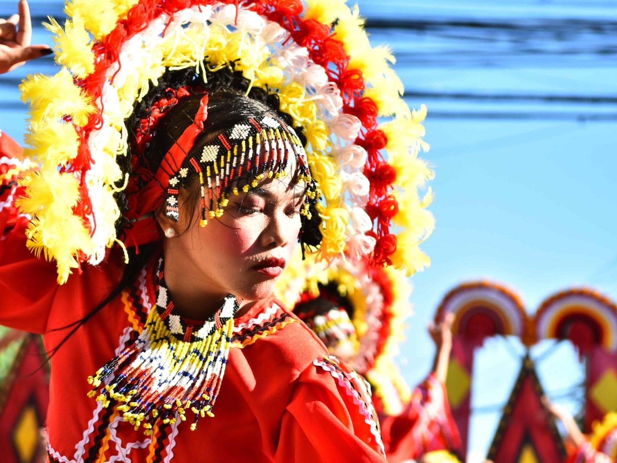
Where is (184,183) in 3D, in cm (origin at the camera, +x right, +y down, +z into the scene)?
(-27, -10, 349)

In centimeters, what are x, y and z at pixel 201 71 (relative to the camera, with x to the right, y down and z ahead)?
(-26, -39, 394)

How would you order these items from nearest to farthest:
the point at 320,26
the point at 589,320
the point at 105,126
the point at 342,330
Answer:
the point at 105,126 → the point at 320,26 → the point at 342,330 → the point at 589,320

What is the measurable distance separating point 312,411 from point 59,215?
0.62 meters

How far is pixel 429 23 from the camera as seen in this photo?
10.4m

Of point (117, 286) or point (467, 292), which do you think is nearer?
point (117, 286)

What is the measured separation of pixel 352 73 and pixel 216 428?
1.06 m

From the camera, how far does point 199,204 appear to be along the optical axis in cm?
342

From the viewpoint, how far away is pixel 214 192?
11.0ft

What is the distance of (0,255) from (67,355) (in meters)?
0.31

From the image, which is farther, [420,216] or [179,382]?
[420,216]

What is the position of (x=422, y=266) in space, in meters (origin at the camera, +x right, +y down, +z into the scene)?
(0.28, 0.09, 4.05)

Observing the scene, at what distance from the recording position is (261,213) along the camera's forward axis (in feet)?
11.0

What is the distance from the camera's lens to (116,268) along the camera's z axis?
3.81 m

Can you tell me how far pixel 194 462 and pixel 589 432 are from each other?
8.41m

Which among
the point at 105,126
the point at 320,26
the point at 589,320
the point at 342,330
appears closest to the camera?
the point at 105,126

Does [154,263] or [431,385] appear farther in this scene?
[431,385]

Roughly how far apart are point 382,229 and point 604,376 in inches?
301

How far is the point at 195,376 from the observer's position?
3.45 metres

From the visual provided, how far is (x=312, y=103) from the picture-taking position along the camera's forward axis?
4.04 metres

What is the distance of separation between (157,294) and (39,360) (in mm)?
7943

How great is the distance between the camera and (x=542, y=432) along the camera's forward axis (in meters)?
11.4

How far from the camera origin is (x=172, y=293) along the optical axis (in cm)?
363
